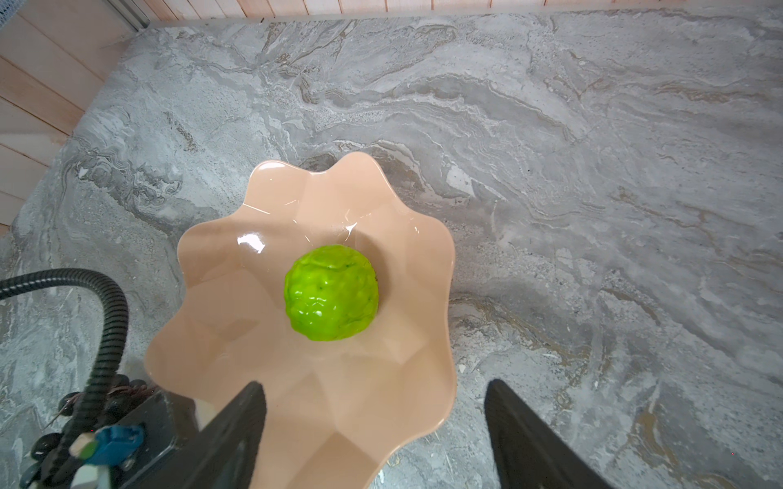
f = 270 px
If the fingers spread to 0.1 m, is the bumpy green ball narrow enough for them? Format: JSON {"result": true}
Tell me the move, in the camera's own directions (left/right, up/down, forward/back), that brings the bumpy green ball at (330,292) to where the shiny peach wavy bowl at (363,393) is. Answer in m. Positive means right and down and forward. Format: JSON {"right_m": 0.022, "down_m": 0.078, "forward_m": 0.027}
